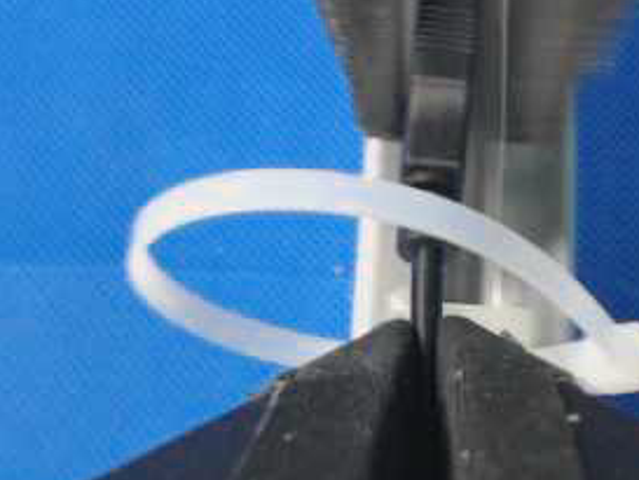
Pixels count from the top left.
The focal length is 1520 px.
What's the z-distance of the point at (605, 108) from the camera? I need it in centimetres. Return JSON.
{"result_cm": 25.2}
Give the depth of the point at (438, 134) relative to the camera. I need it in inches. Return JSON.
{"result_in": 7.0}
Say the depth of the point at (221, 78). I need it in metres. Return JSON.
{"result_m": 0.259}
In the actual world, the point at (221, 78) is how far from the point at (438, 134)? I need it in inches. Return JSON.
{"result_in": 3.5}
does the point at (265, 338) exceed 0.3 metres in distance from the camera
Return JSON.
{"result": false}
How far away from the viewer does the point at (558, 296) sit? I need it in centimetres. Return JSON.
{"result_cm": 16.8}
